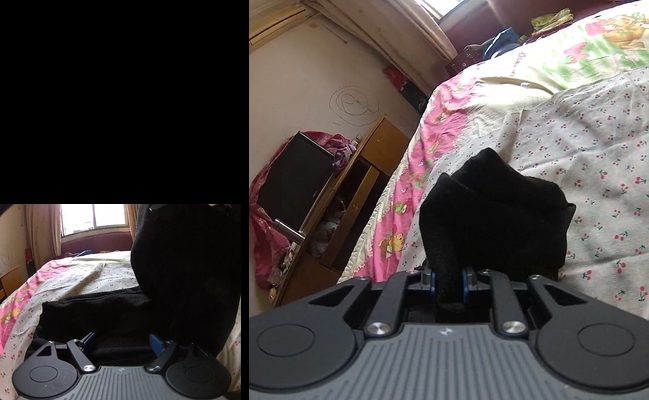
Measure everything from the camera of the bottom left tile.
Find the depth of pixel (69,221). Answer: Approximately 158.7 cm.
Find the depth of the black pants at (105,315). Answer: Approximately 15.7 cm.
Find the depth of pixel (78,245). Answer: Approximately 169.1 cm.
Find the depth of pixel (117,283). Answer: Approximately 33.9 cm.
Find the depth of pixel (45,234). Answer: Approximately 135.2 cm.
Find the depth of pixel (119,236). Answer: Approximately 179.6 cm.
